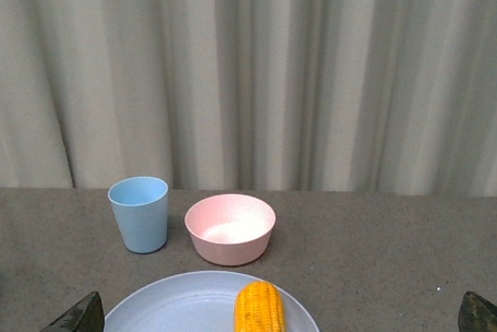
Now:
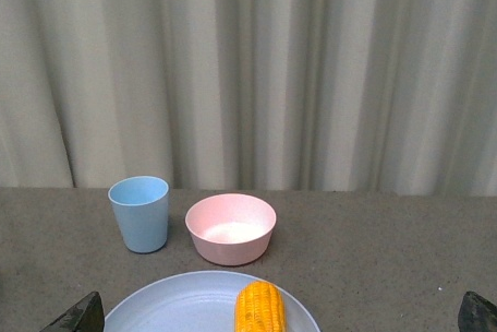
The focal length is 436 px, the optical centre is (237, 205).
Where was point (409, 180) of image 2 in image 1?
[408, 181]
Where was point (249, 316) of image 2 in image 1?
[248, 315]
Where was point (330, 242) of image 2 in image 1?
[329, 243]
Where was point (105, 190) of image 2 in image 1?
[104, 191]
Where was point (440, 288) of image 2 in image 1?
[439, 288]
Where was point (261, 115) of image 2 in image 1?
[260, 115]
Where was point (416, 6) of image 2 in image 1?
[415, 6]
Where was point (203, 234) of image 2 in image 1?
[202, 234]
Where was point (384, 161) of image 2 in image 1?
[383, 161]
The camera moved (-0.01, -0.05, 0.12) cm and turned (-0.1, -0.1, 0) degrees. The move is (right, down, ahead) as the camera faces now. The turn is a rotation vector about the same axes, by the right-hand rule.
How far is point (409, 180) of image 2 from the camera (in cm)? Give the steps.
Same point in image 1: (408, 181)
Lens distortion: small
Without the rotation = (408, 181) rotated by (0.1, 0.1, 0) degrees = (409, 180)
Parallax in x = 409 - 409 = 0 px, too small to triangulate
Depth ≈ 71.4 cm
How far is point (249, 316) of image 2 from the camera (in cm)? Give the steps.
Same point in image 1: (248, 315)
Lens distortion: small
Without the rotation = (248, 315) rotated by (0.1, 0.1, 0) degrees = (249, 314)
Parallax in y = 314 - 316 = -2 px, too small to triangulate
Depth ≈ 41.3 cm
